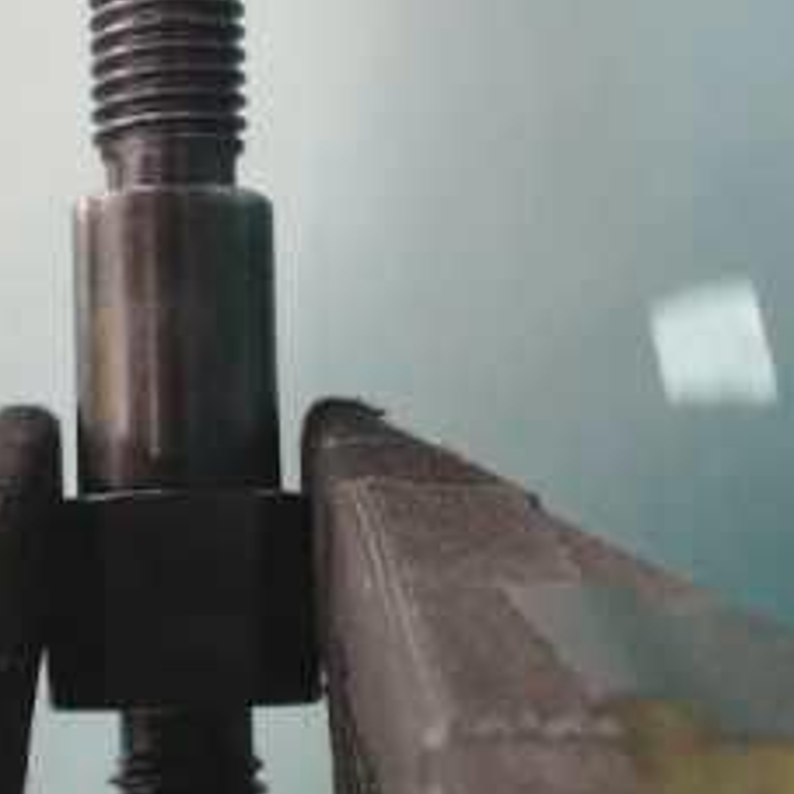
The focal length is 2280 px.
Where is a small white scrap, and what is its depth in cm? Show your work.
Pixel: (715, 362)
Edges: (660, 359), (766, 338)
Apparent size = sqrt((766 - 660)^2 + (359 - 338)^2) = 108 px
Physical size: about 1.1 cm
Distance from the camera = focal length * physical size / apparent size = 2280 * 1.1 / 108 = 23.2 cm
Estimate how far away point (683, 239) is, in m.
0.246
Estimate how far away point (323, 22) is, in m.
0.270
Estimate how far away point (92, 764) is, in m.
0.224
